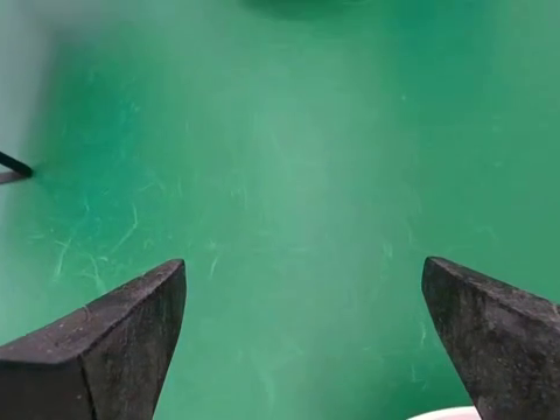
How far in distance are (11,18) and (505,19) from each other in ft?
1.847

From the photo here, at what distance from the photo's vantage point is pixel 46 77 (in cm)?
41.3

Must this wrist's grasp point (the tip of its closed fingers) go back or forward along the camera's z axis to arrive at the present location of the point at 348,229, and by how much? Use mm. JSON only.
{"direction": "forward", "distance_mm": 161}

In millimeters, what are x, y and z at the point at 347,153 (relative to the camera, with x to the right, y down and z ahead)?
(52, -44, 294)

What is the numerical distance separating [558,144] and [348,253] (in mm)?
161

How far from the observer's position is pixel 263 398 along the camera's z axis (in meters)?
0.239

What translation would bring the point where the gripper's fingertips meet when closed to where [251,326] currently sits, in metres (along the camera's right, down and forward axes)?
(-0.027, 0.060, 0.149)

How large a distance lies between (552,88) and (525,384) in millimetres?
284

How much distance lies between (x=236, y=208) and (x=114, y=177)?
12.4cm

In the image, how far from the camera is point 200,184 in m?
0.313

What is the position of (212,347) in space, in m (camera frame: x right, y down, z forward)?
(-0.046, 0.095, 0.258)

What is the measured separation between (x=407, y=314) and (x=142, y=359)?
0.198 metres

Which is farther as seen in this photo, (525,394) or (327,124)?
(327,124)

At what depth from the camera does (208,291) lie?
0.275m

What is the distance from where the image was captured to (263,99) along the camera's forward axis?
0.333 metres

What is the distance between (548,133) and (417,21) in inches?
5.67

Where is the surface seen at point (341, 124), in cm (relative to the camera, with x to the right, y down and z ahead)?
(4.9, -6.9, 30.5)

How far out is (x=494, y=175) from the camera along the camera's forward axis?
0.262 meters

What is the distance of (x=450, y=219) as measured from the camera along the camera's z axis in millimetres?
257

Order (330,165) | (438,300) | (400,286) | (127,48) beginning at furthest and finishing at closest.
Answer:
1. (127,48)
2. (330,165)
3. (400,286)
4. (438,300)

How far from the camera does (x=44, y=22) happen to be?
0.455 metres

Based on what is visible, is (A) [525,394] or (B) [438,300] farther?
(B) [438,300]

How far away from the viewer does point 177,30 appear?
0.394 metres

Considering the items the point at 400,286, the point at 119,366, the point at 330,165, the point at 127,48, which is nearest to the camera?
the point at 119,366

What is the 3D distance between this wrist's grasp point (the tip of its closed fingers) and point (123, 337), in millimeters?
54

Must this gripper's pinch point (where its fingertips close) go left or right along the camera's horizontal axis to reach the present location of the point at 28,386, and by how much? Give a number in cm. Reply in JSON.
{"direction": "left", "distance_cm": 4.0}

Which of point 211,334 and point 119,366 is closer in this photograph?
point 119,366
